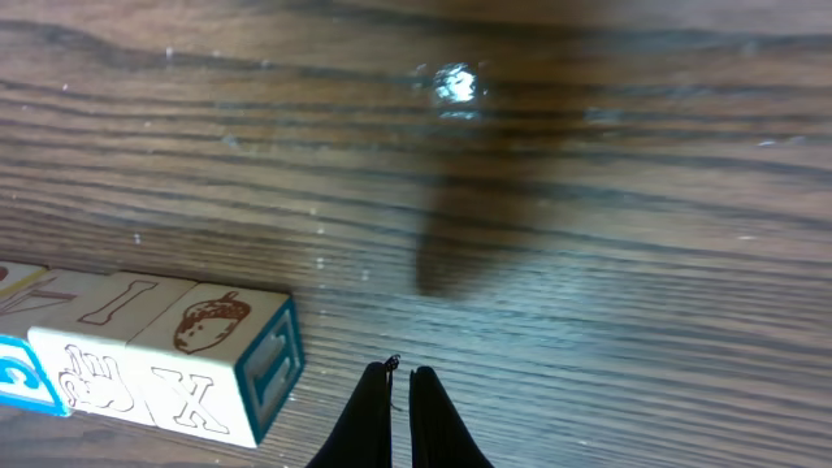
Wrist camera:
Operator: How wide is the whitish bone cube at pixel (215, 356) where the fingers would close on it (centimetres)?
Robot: 4.5 cm.
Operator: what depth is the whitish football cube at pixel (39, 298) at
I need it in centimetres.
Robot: 12.4 cm.
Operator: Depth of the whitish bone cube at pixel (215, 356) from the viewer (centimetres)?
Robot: 9.8 cm.
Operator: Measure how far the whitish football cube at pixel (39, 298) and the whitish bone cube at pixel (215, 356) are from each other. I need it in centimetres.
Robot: 7.0 cm.
